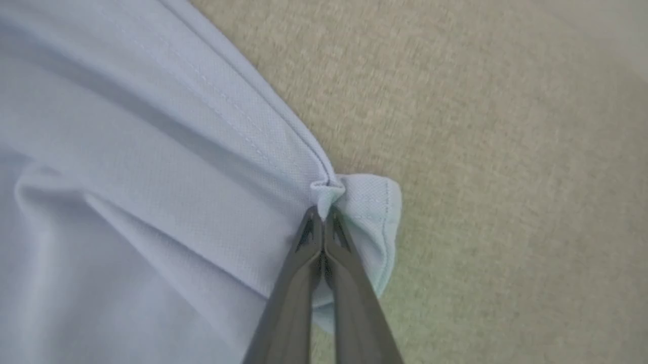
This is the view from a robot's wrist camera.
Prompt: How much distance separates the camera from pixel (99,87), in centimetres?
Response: 10 centimetres

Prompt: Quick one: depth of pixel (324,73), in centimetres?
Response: 11 centimetres

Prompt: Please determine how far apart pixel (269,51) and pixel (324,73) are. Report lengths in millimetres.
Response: 24 millimetres

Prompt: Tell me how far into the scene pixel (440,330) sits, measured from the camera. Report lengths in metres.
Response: 0.12 metres

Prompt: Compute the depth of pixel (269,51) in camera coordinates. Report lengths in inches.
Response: 4 inches

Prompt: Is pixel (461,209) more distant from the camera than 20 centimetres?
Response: No

